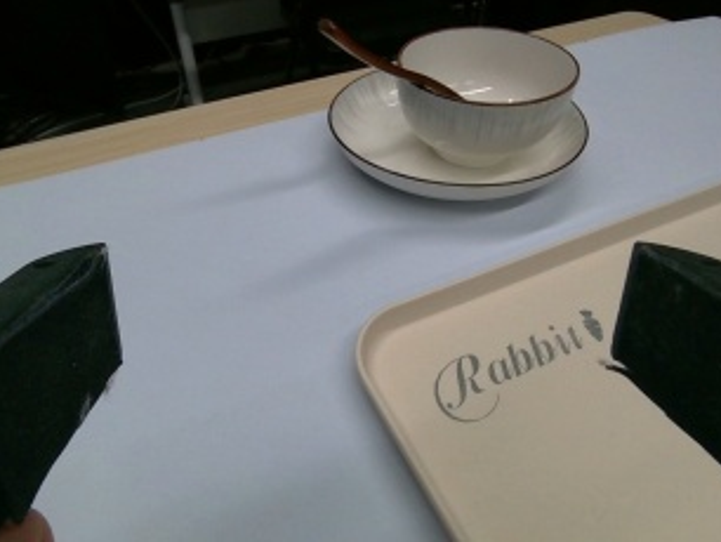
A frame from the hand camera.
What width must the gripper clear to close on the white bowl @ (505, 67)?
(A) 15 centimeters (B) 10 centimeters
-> (B)
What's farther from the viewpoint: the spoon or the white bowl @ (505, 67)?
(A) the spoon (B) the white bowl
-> (B)
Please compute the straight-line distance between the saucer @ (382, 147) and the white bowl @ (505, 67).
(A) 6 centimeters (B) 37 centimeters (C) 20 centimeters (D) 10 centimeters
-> (D)
